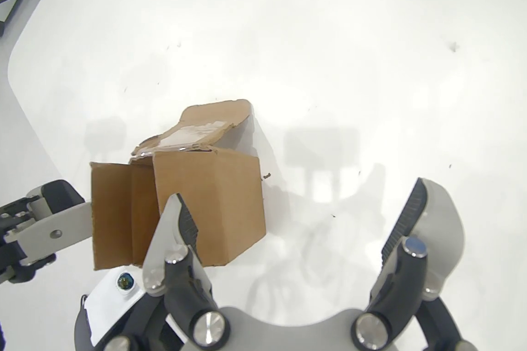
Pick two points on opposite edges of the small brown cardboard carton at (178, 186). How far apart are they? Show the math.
Physical size ≈ 13.7 cm
Edges: (91, 194), (260, 179)
Size in the image = sqrt((260 - 91)^2 + (194 - 179)^2) = 170 px
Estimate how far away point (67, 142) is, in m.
0.280
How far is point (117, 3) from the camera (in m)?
0.265
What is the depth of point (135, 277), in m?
0.560
